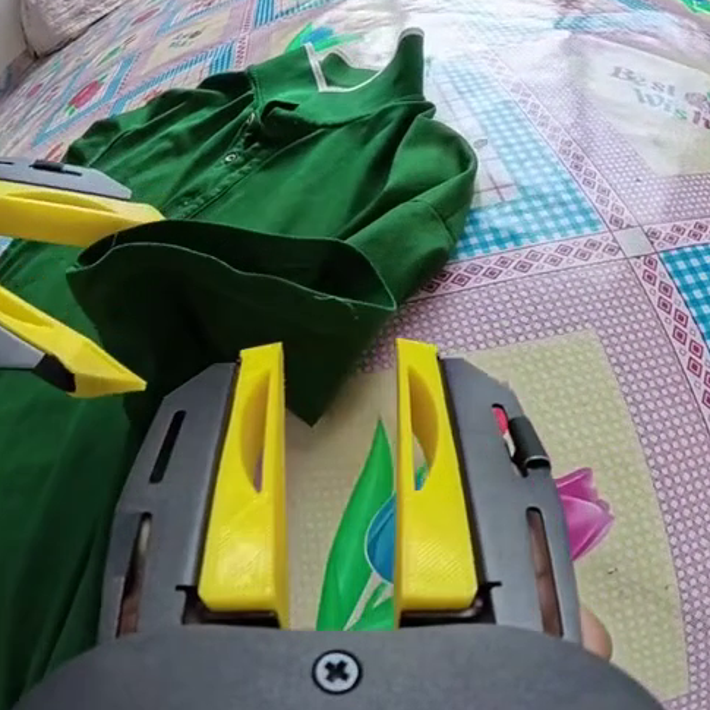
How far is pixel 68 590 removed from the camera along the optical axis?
0.228m

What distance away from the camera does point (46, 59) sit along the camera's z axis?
157.8 cm

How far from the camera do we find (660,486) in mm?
170

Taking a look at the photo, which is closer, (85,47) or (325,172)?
(325,172)

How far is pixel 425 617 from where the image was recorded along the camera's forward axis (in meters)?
0.060

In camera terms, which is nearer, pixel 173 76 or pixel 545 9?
pixel 545 9

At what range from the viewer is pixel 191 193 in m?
0.366

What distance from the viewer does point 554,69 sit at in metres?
0.334

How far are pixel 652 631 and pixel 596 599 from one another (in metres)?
0.037

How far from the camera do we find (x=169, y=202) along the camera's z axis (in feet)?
1.206

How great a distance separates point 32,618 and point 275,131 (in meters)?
0.492

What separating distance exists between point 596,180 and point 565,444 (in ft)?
0.659

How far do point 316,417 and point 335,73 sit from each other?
40.8cm

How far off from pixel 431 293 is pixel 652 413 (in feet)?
0.494

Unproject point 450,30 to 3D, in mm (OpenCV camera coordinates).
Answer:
(121, -409, 415)

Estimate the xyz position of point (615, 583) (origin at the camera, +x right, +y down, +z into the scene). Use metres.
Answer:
(0.128, 0.111, 0.158)

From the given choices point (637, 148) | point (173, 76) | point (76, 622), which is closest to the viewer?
point (76, 622)

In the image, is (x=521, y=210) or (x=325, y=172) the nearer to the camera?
(x=521, y=210)

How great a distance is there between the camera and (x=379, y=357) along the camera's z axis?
0.805 ft

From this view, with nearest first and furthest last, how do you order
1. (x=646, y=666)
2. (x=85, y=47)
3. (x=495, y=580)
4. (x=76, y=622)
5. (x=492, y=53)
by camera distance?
(x=495, y=580) < (x=646, y=666) < (x=76, y=622) < (x=492, y=53) < (x=85, y=47)

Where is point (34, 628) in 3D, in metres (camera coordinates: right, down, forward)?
(-0.256, 0.219, 0.222)

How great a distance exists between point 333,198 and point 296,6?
0.601 meters

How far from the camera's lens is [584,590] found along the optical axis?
16.2 centimetres
